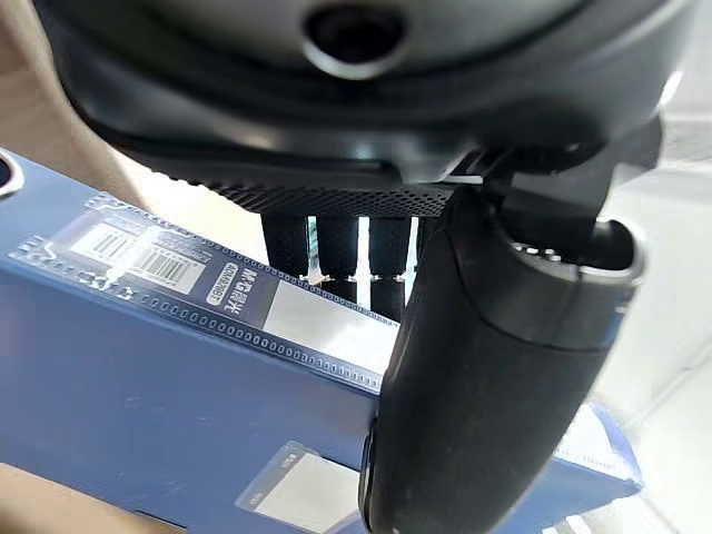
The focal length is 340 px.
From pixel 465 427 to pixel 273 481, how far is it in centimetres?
7.7

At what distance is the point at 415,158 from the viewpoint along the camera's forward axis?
58mm

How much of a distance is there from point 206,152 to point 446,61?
0.141 ft

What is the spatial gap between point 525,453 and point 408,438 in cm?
2.4

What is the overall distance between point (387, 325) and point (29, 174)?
112 mm

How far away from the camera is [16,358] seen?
0.090m

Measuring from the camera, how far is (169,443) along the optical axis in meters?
0.106

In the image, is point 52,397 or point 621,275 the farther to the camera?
point 52,397

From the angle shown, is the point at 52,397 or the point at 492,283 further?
the point at 52,397

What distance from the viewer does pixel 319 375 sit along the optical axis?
9.1 cm

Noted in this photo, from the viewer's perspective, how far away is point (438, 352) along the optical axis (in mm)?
66

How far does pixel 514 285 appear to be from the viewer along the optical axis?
0.178 ft

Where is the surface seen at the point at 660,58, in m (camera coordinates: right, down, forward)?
(0.043, -0.033, 0.050)

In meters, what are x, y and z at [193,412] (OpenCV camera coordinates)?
(-0.051, 0.038, 0.098)

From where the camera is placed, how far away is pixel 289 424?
9.9 centimetres

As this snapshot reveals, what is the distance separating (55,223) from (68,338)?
0.099ft

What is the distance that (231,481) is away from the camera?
113 mm

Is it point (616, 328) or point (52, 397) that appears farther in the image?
point (52, 397)

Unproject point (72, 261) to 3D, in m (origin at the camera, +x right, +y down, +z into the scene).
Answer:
(-0.073, -0.004, 0.083)

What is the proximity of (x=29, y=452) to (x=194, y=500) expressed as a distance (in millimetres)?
56

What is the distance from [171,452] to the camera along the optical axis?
10.8 cm
